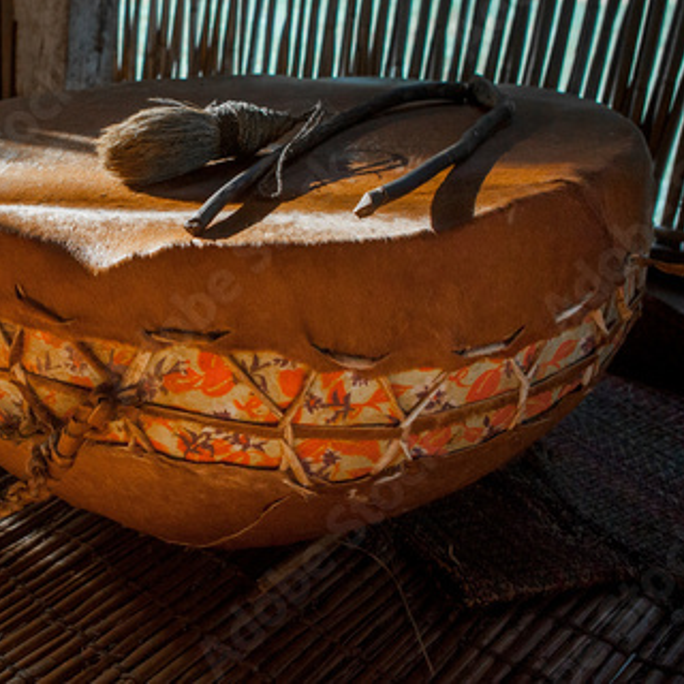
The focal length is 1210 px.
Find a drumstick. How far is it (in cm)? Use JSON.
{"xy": [319, 140], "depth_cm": 97.8}
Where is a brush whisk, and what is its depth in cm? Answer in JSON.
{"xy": [187, 137], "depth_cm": 90.8}
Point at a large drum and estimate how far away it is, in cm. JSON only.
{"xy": [257, 308], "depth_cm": 77.5}
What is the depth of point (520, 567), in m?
1.019
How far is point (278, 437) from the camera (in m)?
0.810
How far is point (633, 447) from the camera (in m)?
1.212
